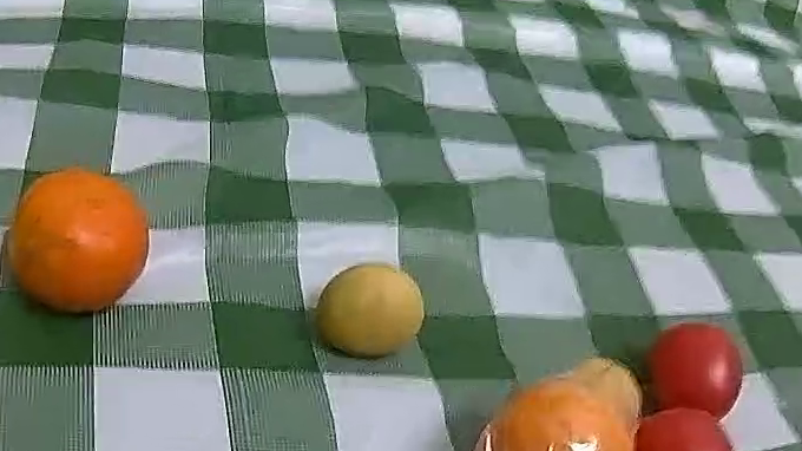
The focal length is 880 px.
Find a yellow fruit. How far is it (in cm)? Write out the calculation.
Location: (372, 311)
Edges: (316, 310), (423, 310)
Size in pixels = 423 - 316 = 107 px
True size: about 3.0 cm
Distance from the camera = focal length * true size / size in pixels = 880 * 3.0 / 107 = 24.7 cm
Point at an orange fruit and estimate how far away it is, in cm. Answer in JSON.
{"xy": [77, 231], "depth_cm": 21.3}
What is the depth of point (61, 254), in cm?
21.1
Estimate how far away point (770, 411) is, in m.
0.285
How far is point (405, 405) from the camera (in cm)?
24.2
